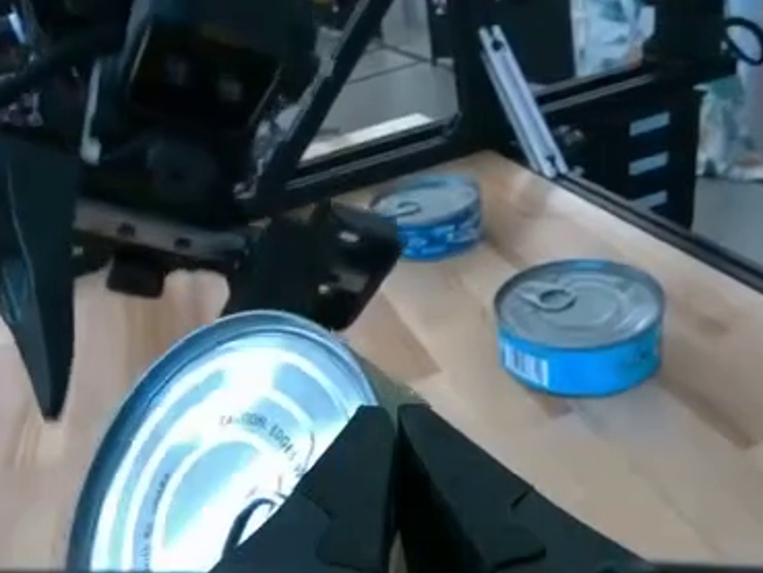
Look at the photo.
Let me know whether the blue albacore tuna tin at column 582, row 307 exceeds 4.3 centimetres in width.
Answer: Yes
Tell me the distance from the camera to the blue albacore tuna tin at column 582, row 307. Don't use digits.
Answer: Thirty-five centimetres
